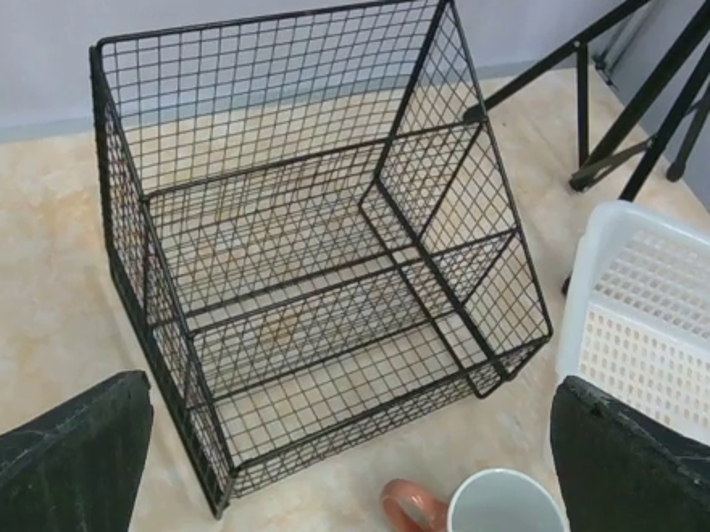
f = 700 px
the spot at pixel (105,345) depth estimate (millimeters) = 545
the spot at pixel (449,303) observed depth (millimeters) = 649
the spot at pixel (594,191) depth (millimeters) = 793
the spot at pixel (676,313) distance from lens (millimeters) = 678
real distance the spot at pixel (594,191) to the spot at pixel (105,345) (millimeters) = 549
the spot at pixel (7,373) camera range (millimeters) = 513
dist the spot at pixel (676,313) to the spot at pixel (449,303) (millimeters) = 227
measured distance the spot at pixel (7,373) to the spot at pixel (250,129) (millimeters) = 340
